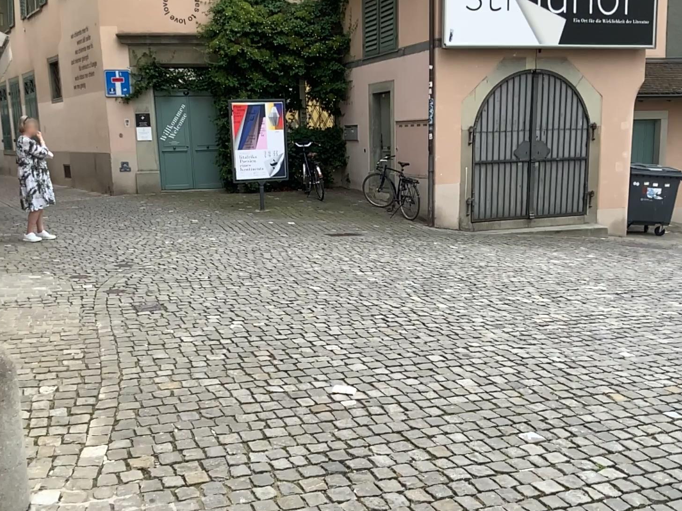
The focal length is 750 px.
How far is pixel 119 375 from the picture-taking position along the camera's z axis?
4.39 m

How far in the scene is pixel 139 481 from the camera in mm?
3094

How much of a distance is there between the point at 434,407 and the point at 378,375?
582mm

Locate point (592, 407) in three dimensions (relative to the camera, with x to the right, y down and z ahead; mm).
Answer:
(1402, 846, 4188)

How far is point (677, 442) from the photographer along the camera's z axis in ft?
12.2

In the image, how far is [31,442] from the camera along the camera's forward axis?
11.2ft

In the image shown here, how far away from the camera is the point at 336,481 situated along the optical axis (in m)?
3.16

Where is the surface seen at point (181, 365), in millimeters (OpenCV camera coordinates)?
(-994, 686, 4626)

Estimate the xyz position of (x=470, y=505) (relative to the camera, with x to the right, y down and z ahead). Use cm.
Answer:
(52, 101, 300)

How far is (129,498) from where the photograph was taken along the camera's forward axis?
2941 millimetres

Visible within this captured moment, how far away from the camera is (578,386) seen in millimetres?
4546

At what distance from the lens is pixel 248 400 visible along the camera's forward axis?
160 inches

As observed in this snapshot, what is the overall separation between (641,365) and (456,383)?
1.39m

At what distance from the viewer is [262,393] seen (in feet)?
13.8
